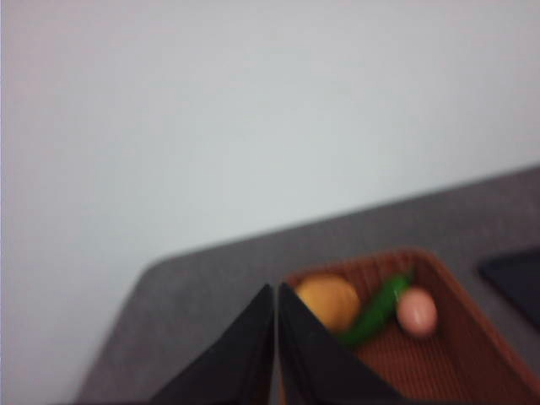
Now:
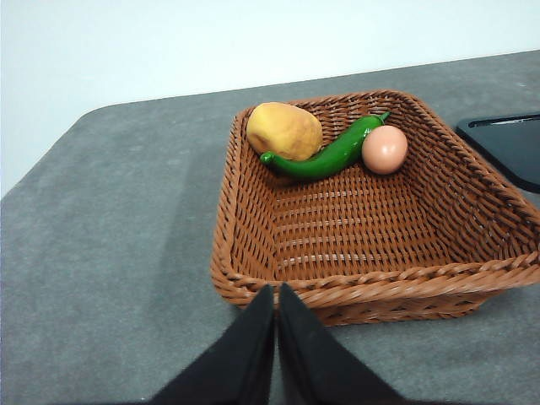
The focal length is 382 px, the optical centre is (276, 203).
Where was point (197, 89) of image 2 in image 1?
[238, 236]
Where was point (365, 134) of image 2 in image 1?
[396, 294]
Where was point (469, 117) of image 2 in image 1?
[489, 252]
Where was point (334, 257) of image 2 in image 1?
out of view
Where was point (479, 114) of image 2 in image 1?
[498, 247]
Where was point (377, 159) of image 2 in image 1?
[412, 325]
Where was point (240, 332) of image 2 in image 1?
on the gripper
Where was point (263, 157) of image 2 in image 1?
hidden
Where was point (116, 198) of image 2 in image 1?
hidden
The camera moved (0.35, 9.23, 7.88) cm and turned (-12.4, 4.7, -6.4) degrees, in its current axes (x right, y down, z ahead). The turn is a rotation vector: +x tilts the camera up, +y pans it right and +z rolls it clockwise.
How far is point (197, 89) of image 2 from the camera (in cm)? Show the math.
Match in image 1: (238, 236)
Lens distortion: small
Corrected for the turn = (238, 236) rotated by (12.4, -4.7, 6.4) degrees = (207, 147)
Parallax in y = 147 - 89 = 58 px
Pixels from centre = 147 - 203 = -56 px
Depth = (focal length * move down - pixels from centre * move ahead) / parallax = (382 * 9.23 - (-56) * 7.88) / 58 = (3525.86 - (-441.28)) / 58 = 3967.14 / 58 = 68.4 cm
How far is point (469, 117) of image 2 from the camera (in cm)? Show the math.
Match in image 1: (489, 252)
Lens distortion: small
Corrected for the turn = (489, 252) rotated by (12.4, -4.7, 6.4) degrees = (446, 189)
Parallax in y = 189 - 117 = 72 px
Pixels from centre = 189 - 203 = -14 px
Depth = (focal length * move down - pixels from centre * move ahead) / parallax = (382 * 9.23 - (-14) * 7.88) / 72 = (3525.86 - (-110.32)) / 72 = 3636.18 / 72 = 50.5 cm
